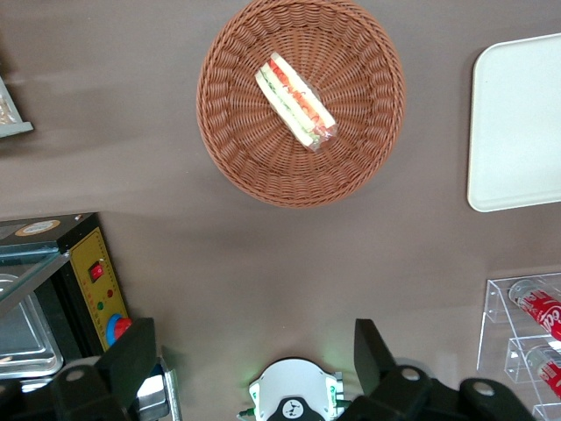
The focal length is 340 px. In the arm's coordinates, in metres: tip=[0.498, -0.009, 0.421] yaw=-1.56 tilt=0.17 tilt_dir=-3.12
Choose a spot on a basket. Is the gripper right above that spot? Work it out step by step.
Basket: pixel (237, 149)
Spot straight below the gripper: (273, 163)
Gap right in the picture: about -0.055 m
Gap up in the picture: about 0.024 m
Picture right, in the arm's axes = (cos(yaw), sin(yaw)) = (cos(-1.56), sin(-1.56)) = (0.011, -1.000)
Picture up, in the arm's axes = (-sin(yaw), cos(yaw)) = (1.000, 0.011)
Move = gap right * picture right + gap up * picture up = -0.055 * (0.011, -1.000) + 0.024 * (1.000, 0.011) = (0.023, 0.055) m
Target = tip + move = (0.498, -0.009) + (0.023, 0.055) = (0.521, 0.046) m
Distance to move = sqrt(0.023^2 + 0.055^2) = 0.060 m
Lined up (within 0.02 m)? 0.060 >= 0.02, so no
